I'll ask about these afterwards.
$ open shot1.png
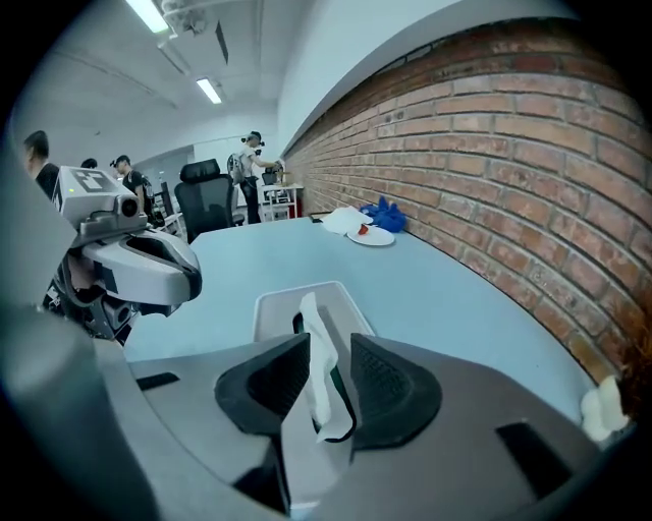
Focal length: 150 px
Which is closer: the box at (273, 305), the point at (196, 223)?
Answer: the box at (273, 305)
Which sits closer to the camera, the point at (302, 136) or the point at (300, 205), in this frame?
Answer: the point at (302, 136)
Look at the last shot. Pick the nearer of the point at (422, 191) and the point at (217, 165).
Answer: the point at (422, 191)
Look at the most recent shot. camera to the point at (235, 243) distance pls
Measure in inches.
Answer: about 18.0in
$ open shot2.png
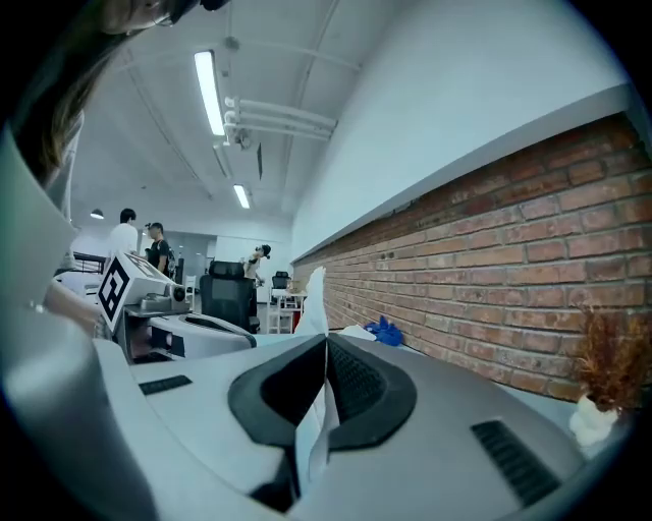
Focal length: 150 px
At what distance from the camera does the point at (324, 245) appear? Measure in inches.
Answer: about 76.6in
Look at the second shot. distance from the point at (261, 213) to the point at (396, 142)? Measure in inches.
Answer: about 193.3in
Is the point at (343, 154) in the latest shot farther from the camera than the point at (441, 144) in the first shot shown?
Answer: yes
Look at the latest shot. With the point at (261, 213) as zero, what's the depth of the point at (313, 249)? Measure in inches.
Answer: about -100.4in
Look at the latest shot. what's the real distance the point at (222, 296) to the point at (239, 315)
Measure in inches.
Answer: about 9.6in
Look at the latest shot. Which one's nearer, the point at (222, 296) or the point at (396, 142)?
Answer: the point at (396, 142)
